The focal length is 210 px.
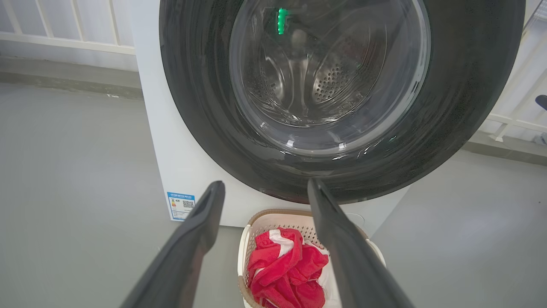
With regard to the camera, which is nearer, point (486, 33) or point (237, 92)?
point (486, 33)

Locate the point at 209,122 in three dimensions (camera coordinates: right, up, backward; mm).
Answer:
(-122, 48, -412)

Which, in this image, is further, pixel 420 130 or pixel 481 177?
pixel 481 177

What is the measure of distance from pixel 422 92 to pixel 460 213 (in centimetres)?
80.5

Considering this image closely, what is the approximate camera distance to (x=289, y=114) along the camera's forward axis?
0.471 metres

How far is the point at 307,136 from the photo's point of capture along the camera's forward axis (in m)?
0.472

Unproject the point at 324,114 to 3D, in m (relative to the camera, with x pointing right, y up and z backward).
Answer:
(0.115, 0.072, -0.460)

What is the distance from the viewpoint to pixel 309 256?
0.462 m

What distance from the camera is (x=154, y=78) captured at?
0.408 m

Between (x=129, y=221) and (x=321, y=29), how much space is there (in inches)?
27.15

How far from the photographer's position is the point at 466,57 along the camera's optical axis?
0.297m

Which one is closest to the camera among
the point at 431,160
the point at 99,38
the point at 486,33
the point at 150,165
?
the point at 486,33

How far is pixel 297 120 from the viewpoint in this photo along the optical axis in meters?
0.473

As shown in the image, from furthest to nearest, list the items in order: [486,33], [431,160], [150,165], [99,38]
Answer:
[99,38]
[150,165]
[431,160]
[486,33]

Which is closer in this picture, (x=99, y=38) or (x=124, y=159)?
(x=124, y=159)

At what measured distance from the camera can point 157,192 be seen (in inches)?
27.33

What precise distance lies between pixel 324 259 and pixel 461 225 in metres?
0.688

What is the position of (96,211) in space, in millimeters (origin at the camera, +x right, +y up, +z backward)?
(-517, -191, -607)

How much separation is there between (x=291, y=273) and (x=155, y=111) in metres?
0.441

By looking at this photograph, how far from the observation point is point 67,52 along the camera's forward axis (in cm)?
113.4

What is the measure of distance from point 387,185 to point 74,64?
5.484ft

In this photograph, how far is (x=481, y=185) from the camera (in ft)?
3.317

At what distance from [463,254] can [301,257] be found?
25.62 inches
